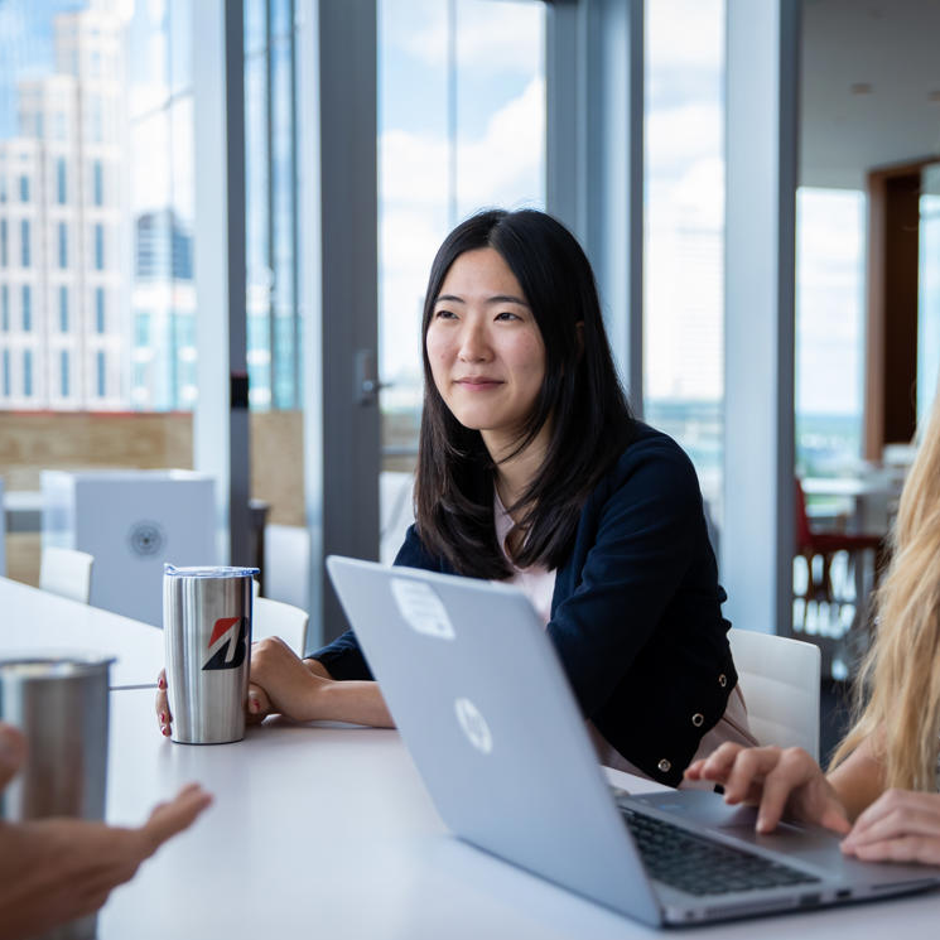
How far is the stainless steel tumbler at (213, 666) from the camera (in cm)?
132.7
